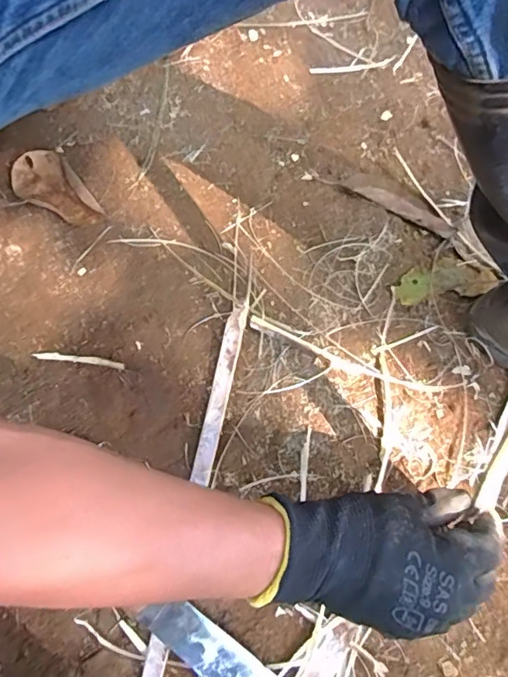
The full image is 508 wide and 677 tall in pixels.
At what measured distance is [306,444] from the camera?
47.4 centimetres

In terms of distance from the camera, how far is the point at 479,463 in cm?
47.5

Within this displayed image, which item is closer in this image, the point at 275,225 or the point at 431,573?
the point at 431,573

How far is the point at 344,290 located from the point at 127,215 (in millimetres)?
239

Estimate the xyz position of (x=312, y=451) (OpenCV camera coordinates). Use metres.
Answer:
(0.053, 0.102, 0.473)

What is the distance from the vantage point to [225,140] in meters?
0.58

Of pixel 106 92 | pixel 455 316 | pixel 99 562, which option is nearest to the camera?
pixel 99 562

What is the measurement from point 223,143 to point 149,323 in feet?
0.74

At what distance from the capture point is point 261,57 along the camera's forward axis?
23.98 inches

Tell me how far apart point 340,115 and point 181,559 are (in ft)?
1.69

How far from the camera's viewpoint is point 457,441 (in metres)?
0.48

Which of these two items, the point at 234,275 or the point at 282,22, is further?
the point at 282,22

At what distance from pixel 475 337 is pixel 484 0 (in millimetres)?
329

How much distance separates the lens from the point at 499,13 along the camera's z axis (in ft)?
0.78

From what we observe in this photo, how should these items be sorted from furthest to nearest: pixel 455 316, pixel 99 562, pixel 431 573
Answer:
pixel 455 316, pixel 431 573, pixel 99 562

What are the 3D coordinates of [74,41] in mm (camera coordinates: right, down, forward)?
(-106, -176, 308)

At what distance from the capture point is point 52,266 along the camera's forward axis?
528 mm

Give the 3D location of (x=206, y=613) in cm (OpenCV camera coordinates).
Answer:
(-4.0, 22.9, 43.2)

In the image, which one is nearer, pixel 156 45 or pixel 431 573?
pixel 431 573

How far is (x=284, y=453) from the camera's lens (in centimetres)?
47.1

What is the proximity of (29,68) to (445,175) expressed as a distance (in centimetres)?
43.0

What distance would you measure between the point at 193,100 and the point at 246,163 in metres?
0.10

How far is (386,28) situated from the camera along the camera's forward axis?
62.6cm
